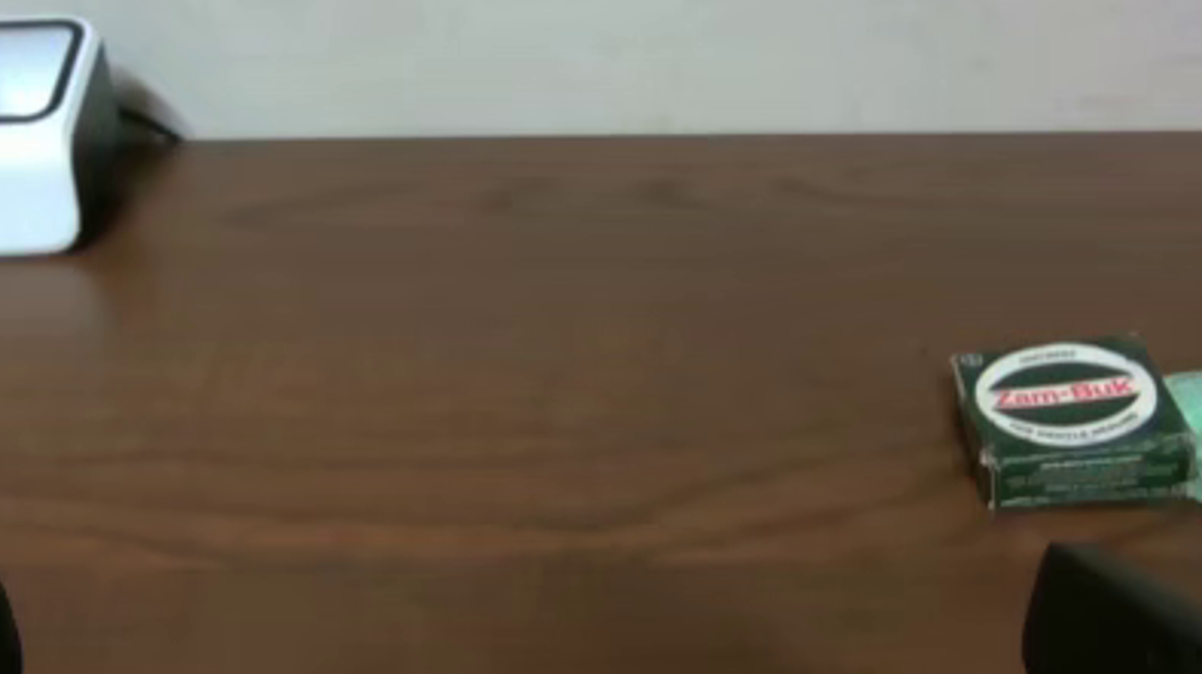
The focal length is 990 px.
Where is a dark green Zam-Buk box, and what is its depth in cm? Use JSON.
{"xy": [1078, 431], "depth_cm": 33.3}
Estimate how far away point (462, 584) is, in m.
0.315
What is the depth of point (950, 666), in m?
0.286
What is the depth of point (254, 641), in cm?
29.6
